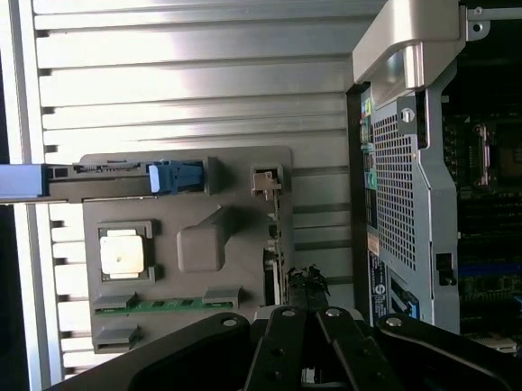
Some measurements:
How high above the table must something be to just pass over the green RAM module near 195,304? Its top is 1.2 inches up.
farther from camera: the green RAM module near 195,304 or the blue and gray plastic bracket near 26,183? The green RAM module is further away.
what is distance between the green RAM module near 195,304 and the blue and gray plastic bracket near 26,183 I'd say 7.9 inches.
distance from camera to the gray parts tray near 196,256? It's roughly 9.1 inches from the lens.
